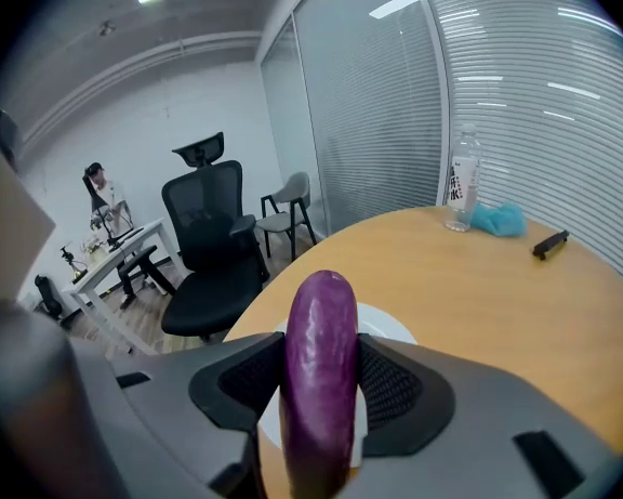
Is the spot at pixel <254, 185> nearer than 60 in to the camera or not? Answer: nope
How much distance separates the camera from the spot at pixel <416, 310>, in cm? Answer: around 16.4 cm
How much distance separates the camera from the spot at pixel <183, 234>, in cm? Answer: around 85.2 cm
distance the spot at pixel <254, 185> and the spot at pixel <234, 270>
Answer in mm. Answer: around 1809 mm
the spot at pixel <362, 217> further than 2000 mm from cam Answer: nope
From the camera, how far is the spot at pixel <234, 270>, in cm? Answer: around 87.4 cm
